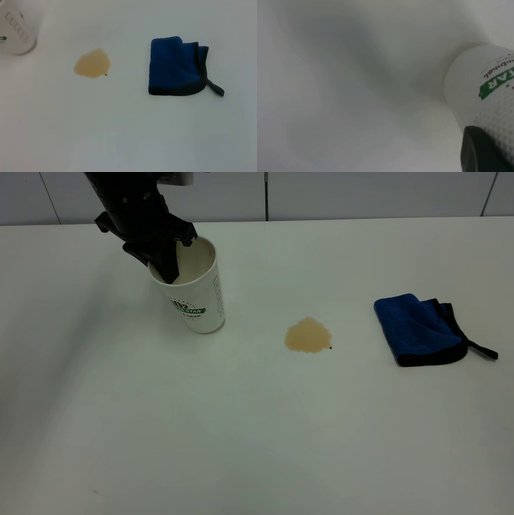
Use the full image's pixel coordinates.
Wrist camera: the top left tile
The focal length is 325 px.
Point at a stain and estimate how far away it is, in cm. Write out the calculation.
Pixel: (92, 63)
Opposite edges: (74, 70), (108, 59)
Span in pixels = √((108 - 74)² + (70 - 59)²) = 36 px
Actual span ≈ 6.7 cm
Distance from the camera = focal length × actual span / span in pixels = 325 × 6.7 / 36 = 60.5 cm
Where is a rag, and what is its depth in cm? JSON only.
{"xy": [173, 65], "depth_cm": 59.3}
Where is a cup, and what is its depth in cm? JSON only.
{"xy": [13, 30], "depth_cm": 57.5}
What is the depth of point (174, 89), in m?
0.569
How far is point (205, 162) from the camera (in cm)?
50.3
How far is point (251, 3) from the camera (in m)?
0.691
